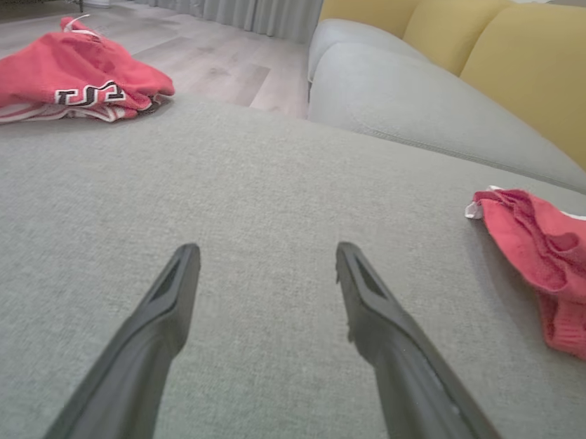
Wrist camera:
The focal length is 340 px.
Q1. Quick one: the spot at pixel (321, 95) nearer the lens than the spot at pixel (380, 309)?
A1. no

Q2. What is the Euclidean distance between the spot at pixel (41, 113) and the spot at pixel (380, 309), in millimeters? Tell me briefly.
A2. Close to 358 millimetres.

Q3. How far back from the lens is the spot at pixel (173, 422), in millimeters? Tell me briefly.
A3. Roughly 145 millimetres from the viewpoint.

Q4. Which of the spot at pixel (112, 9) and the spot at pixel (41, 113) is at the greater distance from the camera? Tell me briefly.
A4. The spot at pixel (112, 9), I'd say.

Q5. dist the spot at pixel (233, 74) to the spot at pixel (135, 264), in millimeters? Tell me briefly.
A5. Approximately 1982 millimetres.

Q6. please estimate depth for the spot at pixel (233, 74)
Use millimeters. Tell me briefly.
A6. Estimated at 1964 millimetres.

